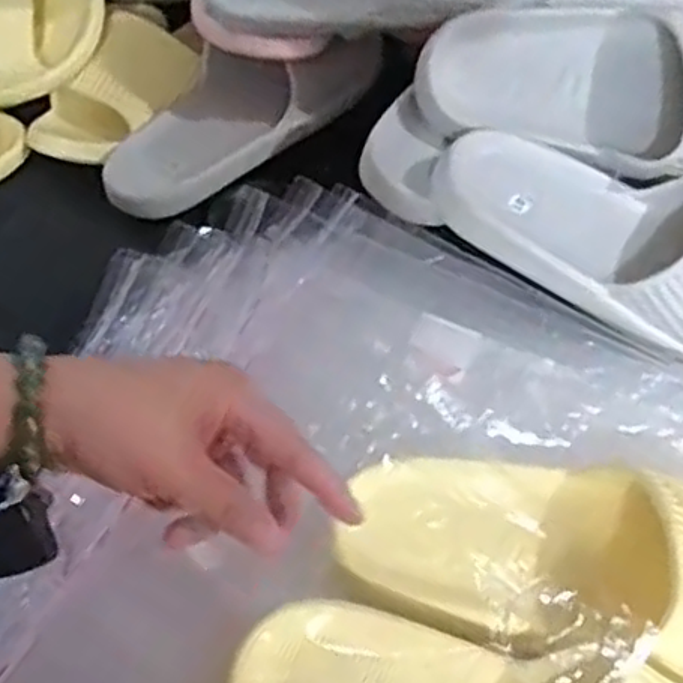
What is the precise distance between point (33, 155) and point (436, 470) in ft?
1.441

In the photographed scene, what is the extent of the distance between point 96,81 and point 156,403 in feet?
1.455

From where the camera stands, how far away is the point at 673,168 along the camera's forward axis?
1.832 feet

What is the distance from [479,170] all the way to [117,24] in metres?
0.352

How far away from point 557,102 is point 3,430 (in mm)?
410

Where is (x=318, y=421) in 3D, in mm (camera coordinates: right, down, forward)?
(-12, 44, 480)

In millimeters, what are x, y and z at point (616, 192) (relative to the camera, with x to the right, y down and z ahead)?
(170, -91, 569)

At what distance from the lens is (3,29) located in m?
0.698

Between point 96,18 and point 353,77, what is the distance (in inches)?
8.10

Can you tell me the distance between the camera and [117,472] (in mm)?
370

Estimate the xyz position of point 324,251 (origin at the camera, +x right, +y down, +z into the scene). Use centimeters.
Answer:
(-1.0, -5.3, 54.4)

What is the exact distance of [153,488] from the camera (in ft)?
1.234

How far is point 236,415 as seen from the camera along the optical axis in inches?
15.28

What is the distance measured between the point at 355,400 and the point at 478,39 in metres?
0.259

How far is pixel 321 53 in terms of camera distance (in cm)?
68.5

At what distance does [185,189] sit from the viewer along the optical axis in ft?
2.185

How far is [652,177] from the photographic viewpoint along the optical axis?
575mm

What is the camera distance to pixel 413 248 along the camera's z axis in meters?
0.547
